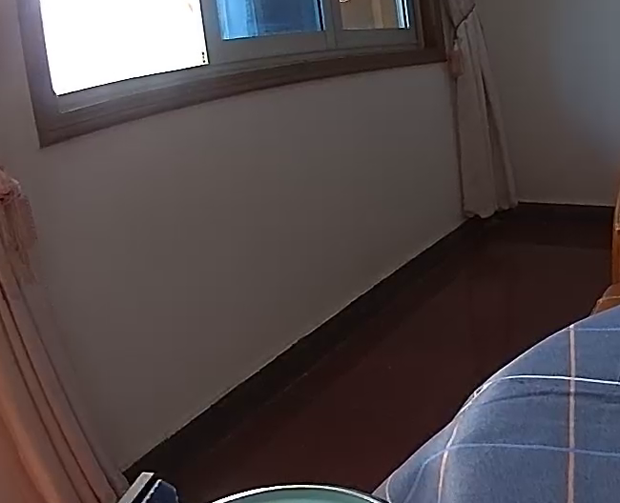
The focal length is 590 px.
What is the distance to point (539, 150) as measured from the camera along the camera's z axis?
2628 mm

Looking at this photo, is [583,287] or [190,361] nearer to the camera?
[190,361]

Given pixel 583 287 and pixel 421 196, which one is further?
pixel 421 196

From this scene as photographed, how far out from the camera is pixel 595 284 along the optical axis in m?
2.049

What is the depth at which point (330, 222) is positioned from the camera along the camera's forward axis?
1.911 meters

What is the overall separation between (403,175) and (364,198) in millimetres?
268

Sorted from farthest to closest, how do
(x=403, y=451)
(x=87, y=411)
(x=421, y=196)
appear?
(x=421, y=196) > (x=403, y=451) > (x=87, y=411)

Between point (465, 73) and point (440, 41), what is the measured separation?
0.183m

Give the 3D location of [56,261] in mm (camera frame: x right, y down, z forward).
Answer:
(-536, 9, 1162)

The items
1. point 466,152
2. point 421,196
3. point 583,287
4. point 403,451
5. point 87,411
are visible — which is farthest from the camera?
point 466,152

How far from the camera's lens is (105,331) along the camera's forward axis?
1268 millimetres

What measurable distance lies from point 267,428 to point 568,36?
2.119 meters

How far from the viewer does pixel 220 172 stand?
1530 mm

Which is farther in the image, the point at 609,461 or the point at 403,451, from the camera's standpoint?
the point at 403,451

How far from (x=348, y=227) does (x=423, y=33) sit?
1030mm

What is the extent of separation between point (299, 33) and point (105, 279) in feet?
3.347

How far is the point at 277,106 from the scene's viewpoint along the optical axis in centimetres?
167.7

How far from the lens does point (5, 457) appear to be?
101.9 cm

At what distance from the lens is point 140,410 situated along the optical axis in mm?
1344

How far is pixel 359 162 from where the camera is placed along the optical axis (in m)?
2.013

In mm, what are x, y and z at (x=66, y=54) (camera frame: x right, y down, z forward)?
(-562, -449, 1204)

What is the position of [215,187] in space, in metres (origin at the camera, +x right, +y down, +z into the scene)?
(-0.249, -0.169, 1.519)

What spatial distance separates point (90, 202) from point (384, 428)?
923mm
